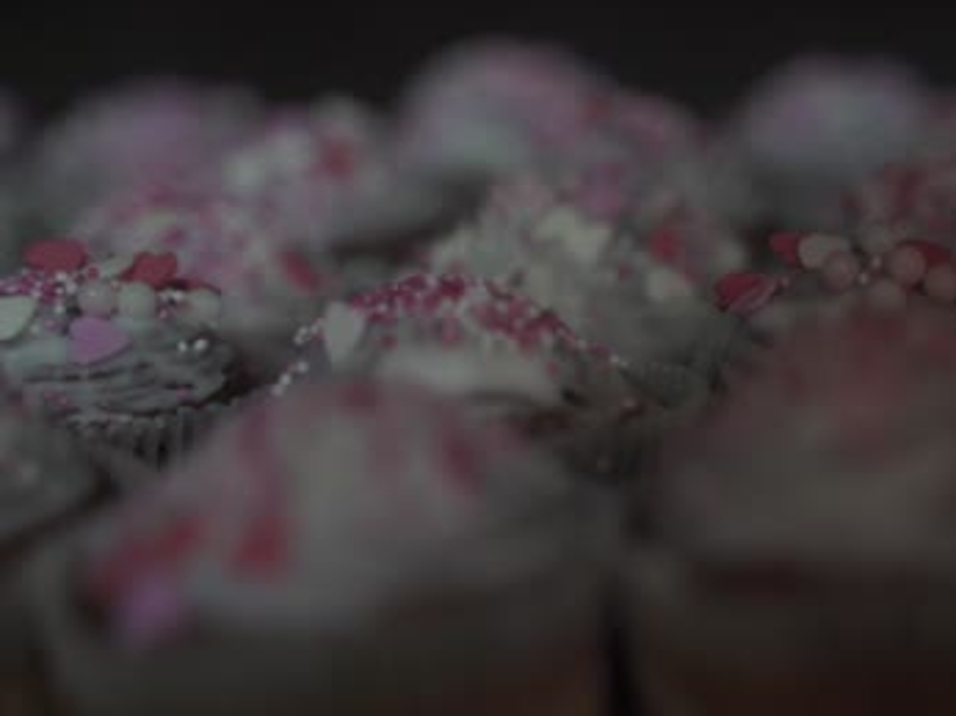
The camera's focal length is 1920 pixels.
viewer distance to the paper cupcake liner at (150, 440):
0.339 m.
the white frosting at (338, 515) distance to camera:
0.262 m.
depth at the blurred cupcake at (479, 360):
0.311 m.
the point at (117, 360) to the point at (904, 440) depth separation:
0.076 m.
lens-to-point at (352, 501) distance:
0.263 m.
3D dist the paper cupcake liner at (150, 440) to the blurred cupcake at (479, 360):
0.068 m.
range the point at (134, 559) to the white frosting at (338, 515):
0.029 m.
the point at (134, 559) depth (from camera):
0.262 m.
